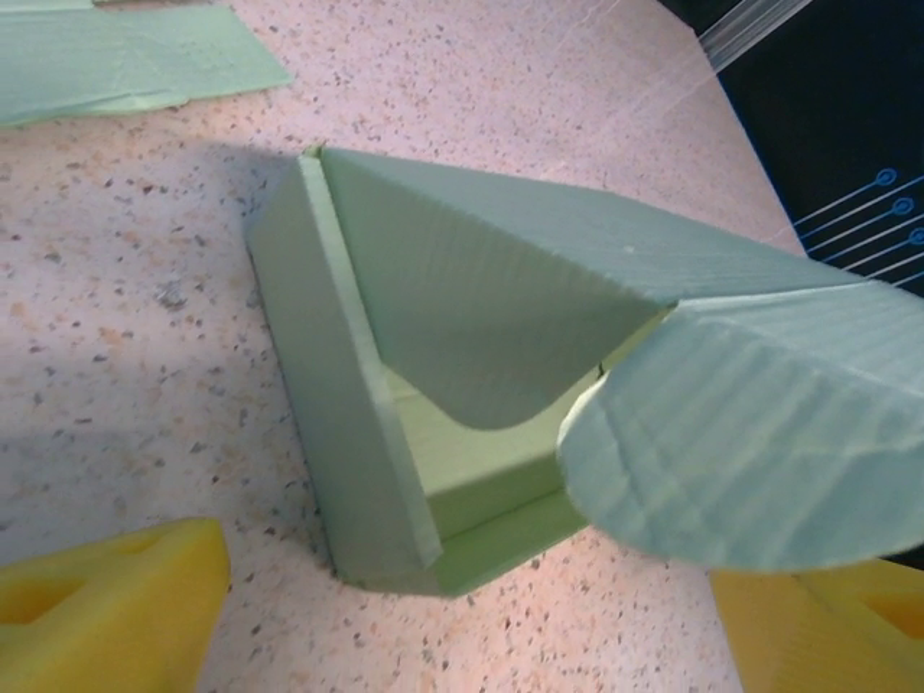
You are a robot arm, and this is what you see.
L/R of the green paper at (75, 58) w.r.t. gripper - Left.
the green paper at (75, 58) above/below tool axis (wrist cam) - 2.9 inches up.
remaining end effector advance to the green paper at (75, 58) - 3.7 inches.
